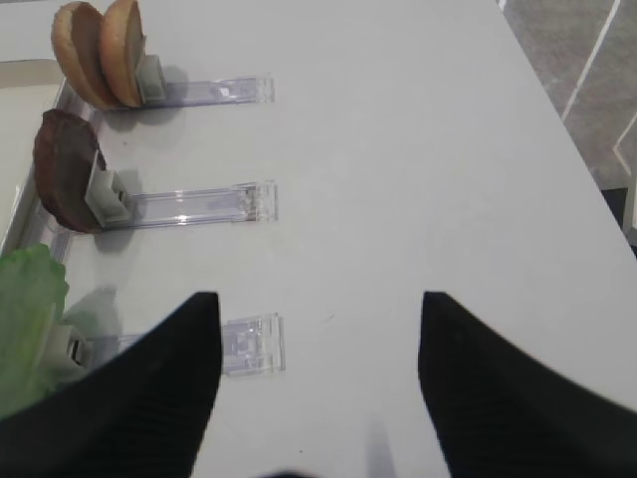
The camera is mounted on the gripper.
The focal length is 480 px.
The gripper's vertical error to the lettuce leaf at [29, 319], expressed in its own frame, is 8.6 cm down.
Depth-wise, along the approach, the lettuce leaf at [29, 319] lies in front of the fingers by 13.8 cm.
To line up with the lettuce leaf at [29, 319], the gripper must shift left.
